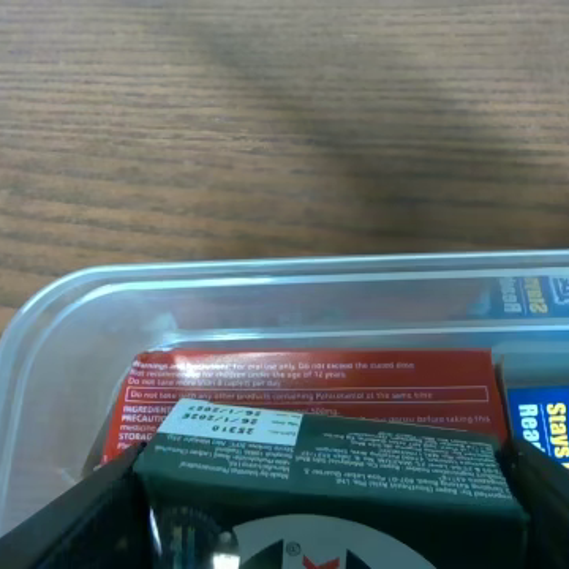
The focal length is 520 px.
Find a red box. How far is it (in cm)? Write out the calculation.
Pixel: (429, 388)
Edges: (116, 407), (498, 388)
Size in the image = sqrt((498 - 116)^2 + (407 - 388)^2) = 382 px
True size: about 8.3 cm
Depth = focal length * true size / size in the image = 520 * 8.3 / 382 = 11.3 cm
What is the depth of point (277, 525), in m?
0.072
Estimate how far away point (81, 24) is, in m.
0.249
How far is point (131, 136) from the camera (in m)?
0.226
